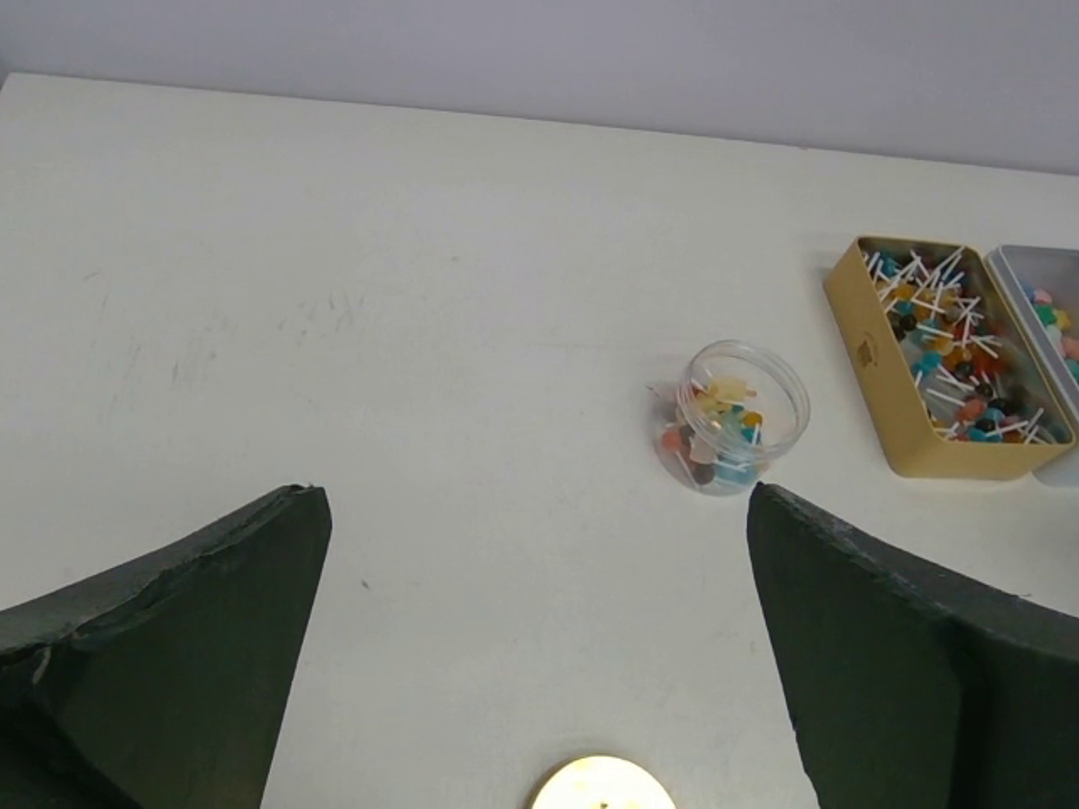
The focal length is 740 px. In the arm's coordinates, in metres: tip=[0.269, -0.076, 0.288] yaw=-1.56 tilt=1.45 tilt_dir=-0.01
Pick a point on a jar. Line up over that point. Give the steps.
Jar: pixel (737, 422)
Spot straight below the gripper: (437, 731)
Error right in the image ~ 0.169 m
Error up in the image ~ 0.181 m
Image right, in the arm's axes = (cos(yaw), sin(yaw)) = (cos(-1.56), sin(-1.56)) = (0.011, -1.000)
Image up, in the arm's axes = (-sin(yaw), cos(yaw)) = (1.000, 0.011)
Move = error right * image right + error up * image up = 0.169 * (0.011, -1.000) + 0.181 * (1.000, 0.011) = (0.183, -0.167) m
New position = tip + move = (0.269, -0.076) + (0.183, -0.167) = (0.452, -0.243) m
Distance to move = sqrt(0.183**2 + (-0.167)**2) = 0.248 m
Lined up before the move (within 0.02 m)? 0.248 >= 0.02, so no
